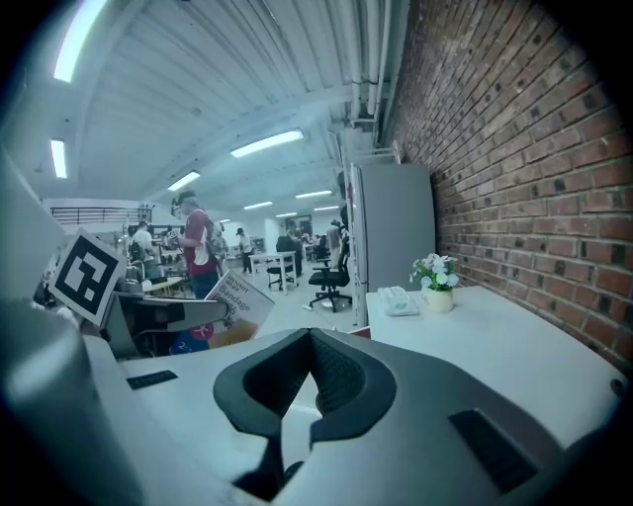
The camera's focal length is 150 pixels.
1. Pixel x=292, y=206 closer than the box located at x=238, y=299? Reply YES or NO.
NO
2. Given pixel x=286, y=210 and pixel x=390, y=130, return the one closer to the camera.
Looks like pixel x=390, y=130.
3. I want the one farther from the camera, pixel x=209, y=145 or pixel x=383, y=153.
Pixel x=209, y=145, by depth.
